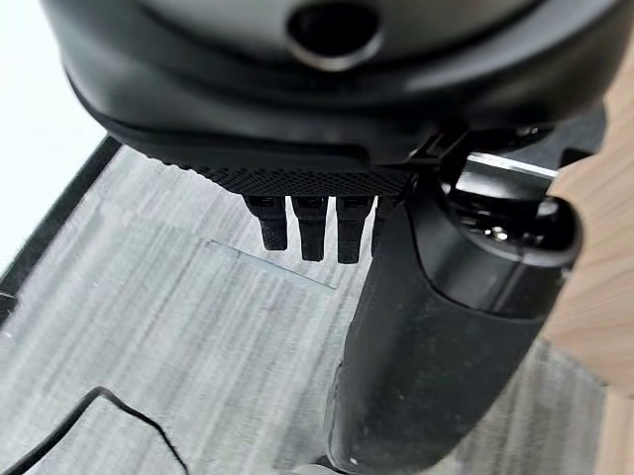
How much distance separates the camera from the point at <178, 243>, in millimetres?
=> 657 millimetres.
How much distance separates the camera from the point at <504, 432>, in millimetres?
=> 514 millimetres.
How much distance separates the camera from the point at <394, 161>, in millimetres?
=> 64 millimetres.
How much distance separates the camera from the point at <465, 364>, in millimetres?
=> 61 millimetres.
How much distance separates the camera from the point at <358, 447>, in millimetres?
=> 88 millimetres.
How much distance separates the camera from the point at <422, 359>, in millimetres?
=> 64 millimetres.
